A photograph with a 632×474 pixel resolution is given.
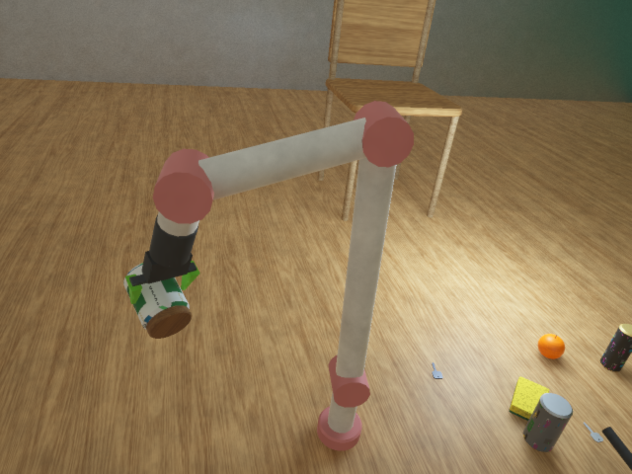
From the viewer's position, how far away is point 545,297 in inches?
60.68

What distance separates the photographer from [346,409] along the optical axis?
3.094 ft

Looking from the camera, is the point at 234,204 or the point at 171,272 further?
the point at 234,204

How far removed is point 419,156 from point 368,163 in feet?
6.573

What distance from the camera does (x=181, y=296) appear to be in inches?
30.22

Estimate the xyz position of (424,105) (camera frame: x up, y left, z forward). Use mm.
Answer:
(486, -398, 1717)

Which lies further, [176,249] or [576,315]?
[576,315]

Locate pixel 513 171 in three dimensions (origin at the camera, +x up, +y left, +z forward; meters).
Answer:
(0.357, -1.070, 2.532)

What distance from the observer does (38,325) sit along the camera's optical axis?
120.7 cm

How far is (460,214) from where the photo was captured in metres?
2.010

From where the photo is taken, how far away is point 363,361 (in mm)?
889

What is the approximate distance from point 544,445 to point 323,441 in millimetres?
484

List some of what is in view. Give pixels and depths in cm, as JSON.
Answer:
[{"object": "jar", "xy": [161, 306], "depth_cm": 73.7}, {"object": "can", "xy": [547, 422], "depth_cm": 98.7}, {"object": "sponge", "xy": [525, 398], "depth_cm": 112.6}]

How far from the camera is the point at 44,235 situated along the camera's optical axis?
156.0cm

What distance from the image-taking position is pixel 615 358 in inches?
49.15

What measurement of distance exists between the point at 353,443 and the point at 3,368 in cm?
81.8

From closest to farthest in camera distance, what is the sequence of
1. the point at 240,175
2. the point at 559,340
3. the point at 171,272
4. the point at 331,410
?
1. the point at 240,175
2. the point at 171,272
3. the point at 331,410
4. the point at 559,340

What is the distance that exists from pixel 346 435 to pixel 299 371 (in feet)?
0.742
